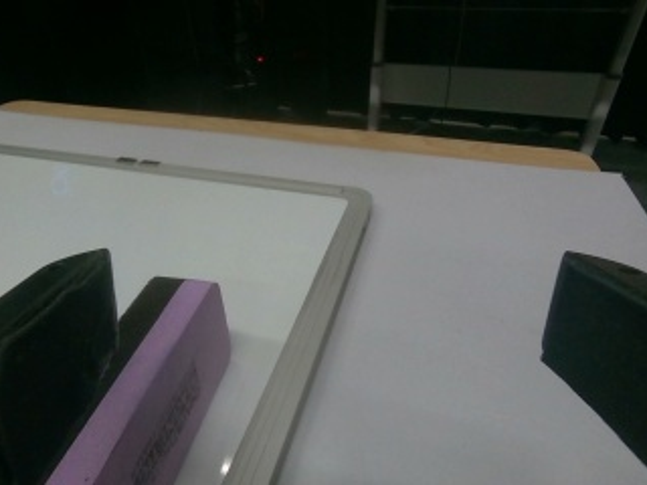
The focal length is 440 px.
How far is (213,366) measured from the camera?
0.613 ft

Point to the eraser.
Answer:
(160, 384)

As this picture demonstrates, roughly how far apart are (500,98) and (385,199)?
1484 millimetres

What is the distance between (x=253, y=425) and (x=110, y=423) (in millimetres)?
69

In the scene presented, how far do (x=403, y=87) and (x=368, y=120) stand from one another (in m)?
0.18

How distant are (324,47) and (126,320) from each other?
191.4cm

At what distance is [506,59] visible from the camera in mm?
1576

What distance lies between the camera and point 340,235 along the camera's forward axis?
296 millimetres

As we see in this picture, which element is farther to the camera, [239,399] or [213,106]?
[213,106]

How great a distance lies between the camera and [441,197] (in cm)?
35.8

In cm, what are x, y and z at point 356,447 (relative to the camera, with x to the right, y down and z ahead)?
(1.4, 8.6, 18.4)

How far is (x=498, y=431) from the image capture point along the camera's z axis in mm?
193

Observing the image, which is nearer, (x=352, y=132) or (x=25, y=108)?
(x=352, y=132)

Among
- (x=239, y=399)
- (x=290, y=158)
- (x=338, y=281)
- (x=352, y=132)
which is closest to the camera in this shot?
(x=239, y=399)

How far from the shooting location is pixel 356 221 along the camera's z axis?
0.31 metres

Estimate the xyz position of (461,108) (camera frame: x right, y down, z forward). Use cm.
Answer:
(51.5, -50.5, 169.8)

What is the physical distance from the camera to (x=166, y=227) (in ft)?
0.99

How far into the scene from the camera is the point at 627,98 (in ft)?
5.05
